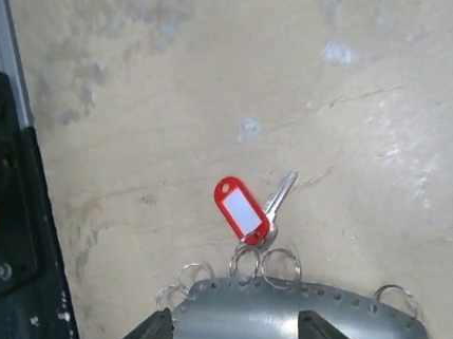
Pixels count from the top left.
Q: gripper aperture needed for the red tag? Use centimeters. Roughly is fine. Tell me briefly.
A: Just about 2 cm.
